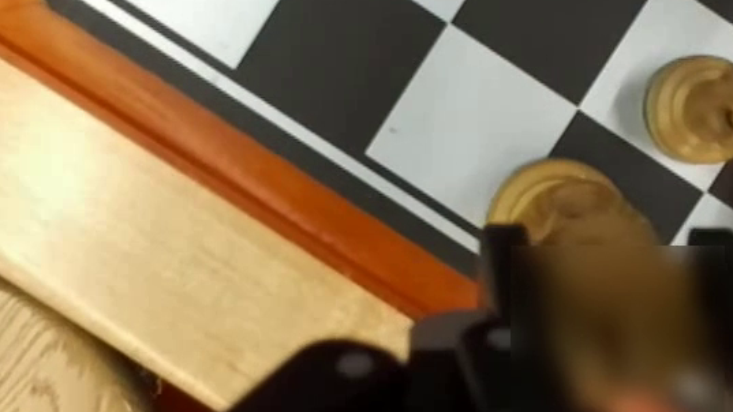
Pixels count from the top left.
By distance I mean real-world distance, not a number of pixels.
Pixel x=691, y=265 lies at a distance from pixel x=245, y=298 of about 0.151 metres.
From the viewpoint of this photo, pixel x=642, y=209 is 0.254 metres away.
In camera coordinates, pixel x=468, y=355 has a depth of 0.123 metres.
